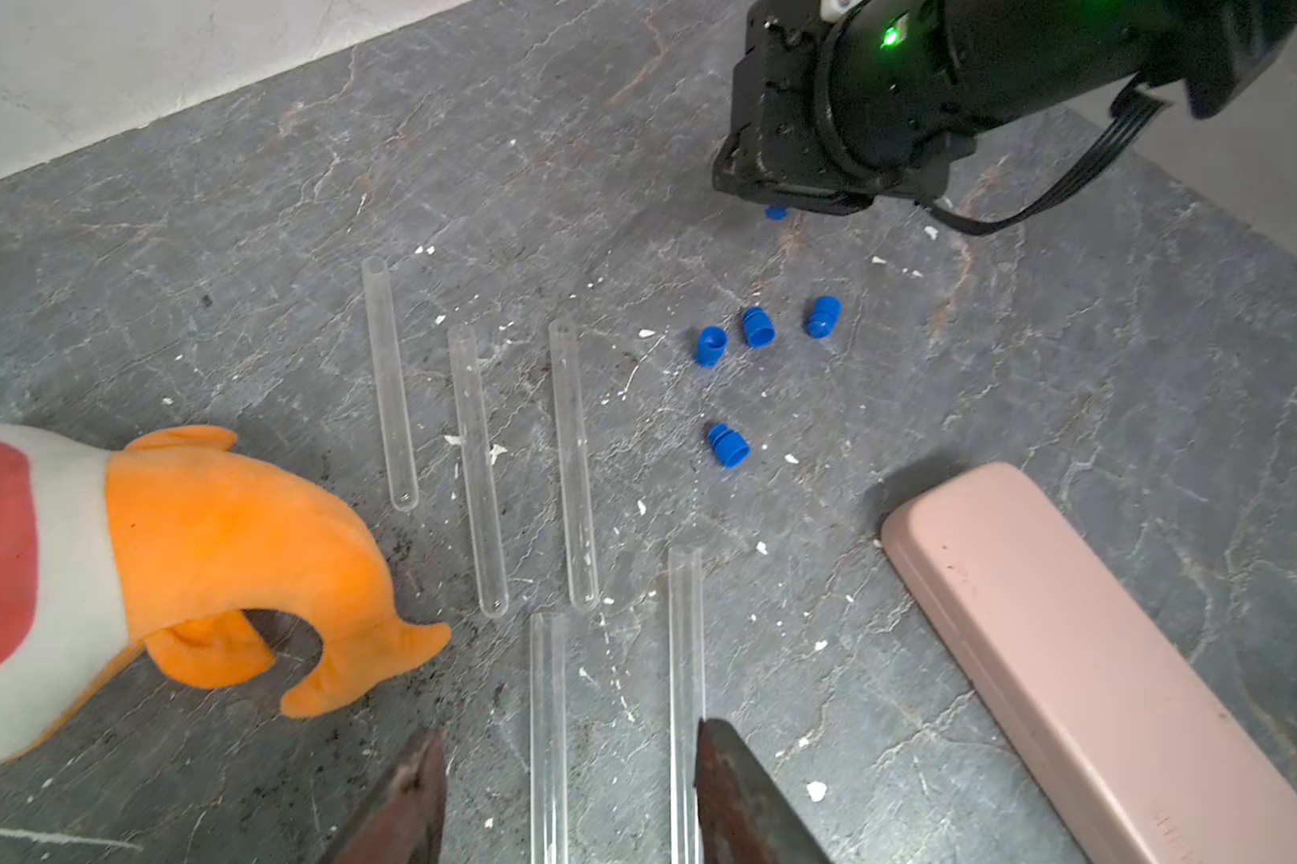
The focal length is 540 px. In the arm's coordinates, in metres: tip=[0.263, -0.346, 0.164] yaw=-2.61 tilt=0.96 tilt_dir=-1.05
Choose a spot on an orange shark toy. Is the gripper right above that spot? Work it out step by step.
Orange shark toy: at (9, 555)
Spot straight below the gripper: (563, 758)
Gap right in the picture ≈ -0.188 m
Gap up in the picture ≈ 0.056 m
Picture right, in the arm's axes = (cos(yaw), sin(yaw)) = (cos(-2.61), sin(-2.61)) = (-0.862, -0.507)
Picture up, in the arm's axes = (-sin(yaw), cos(yaw)) = (0.507, -0.862)
Move = gap right × picture right + gap up × picture up = -0.188 × (-0.862, -0.507) + 0.056 × (0.507, -0.862) = (0.190, 0.047) m
Target = tip + move = (0.263, -0.346) + (0.190, 0.047) = (0.453, -0.299) m
Length of the move = √(0.190² + 0.047²) = 0.196 m
Lined up (within 0.02 m)? 0.196 ≥ 0.02, so no
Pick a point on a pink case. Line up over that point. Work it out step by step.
Pink case: at (1188, 822)
Spot straight below the gripper: (563, 758)
Gap right in the picture ≈ 0.229 m
Gap up in the picture ≈ -0.020 m
Picture right, in the arm's axes = (cos(yaw), sin(yaw)) = (cos(-2.61), sin(-2.61)) = (-0.862, -0.507)
Picture up, in the arm's axes = (-sin(yaw), cos(yaw)) = (0.507, -0.862)
Move = gap right × picture right + gap up × picture up = 0.229 × (-0.862, -0.507) + (-0.020) × (0.507, -0.862) = (-0.208, -0.099) m
Target = tip + move = (0.263, -0.346) + (-0.208, -0.099) = (0.055, -0.445) m
Length of the move = √((-0.208)² + (-0.099)²) = 0.230 m
Already lined up (within 0.02 m)? 0.230 ≥ 0.02, so no
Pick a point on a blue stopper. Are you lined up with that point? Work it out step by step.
Blue stopper: at (732, 449)
Spot straight below the gripper: (563, 758)
Gap right in the picture ≈ 0.085 m
Gap up in the picture ≈ 0.131 m
Picture right, in the arm's axes = (cos(yaw), sin(yaw)) = (cos(-2.61), sin(-2.61)) = (-0.862, -0.507)
Picture up, in the arm's axes = (-sin(yaw), cos(yaw)) = (0.507, -0.862)
Move = gap right × picture right + gap up × picture up = 0.085 × (-0.862, -0.507) + 0.131 × (0.507, -0.862) = (-0.007, -0.156) m
Target = tip + move = (0.263, -0.346) + (-0.007, -0.156) = (0.256, -0.502) m
Length of the move = √((-0.007)² + (-0.156)²) = 0.156 m
Lined up (within 0.02 m)? 0.156 ≥ 0.02, so no
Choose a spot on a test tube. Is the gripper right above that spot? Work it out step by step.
Test tube: at (461, 336)
Spot straight below the gripper: (563, 758)
Gap right in the picture ≈ -0.062 m
Gap up in the picture ≈ 0.205 m
Picture right, in the arm's axes = (cos(yaw), sin(yaw)) = (cos(-2.61), sin(-2.61)) = (-0.862, -0.507)
Picture up, in the arm's axes = (-sin(yaw), cos(yaw)) = (0.507, -0.862)
Move = gap right × picture right + gap up × picture up = -0.062 × (-0.862, -0.507) + 0.205 × (0.507, -0.862) = (0.157, -0.145) m
Target = tip + move = (0.263, -0.346) + (0.157, -0.145) = (0.420, -0.491) m
Length of the move = √(0.157² + (-0.145)²) = 0.214 m
Lined up (within 0.02 m)? 0.214 ≥ 0.02, so no
